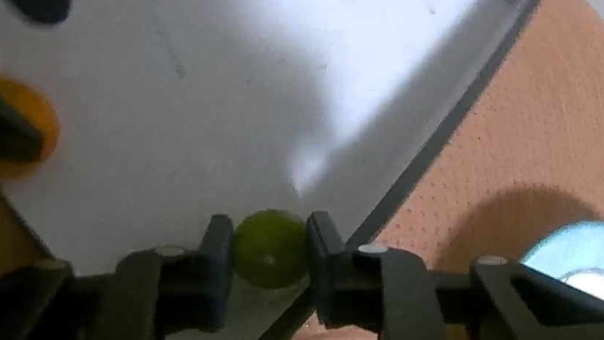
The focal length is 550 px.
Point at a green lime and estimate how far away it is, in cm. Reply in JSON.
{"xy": [269, 248], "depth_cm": 14.3}
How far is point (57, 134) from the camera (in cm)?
16.9
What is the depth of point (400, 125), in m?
0.241
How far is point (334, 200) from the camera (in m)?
0.211
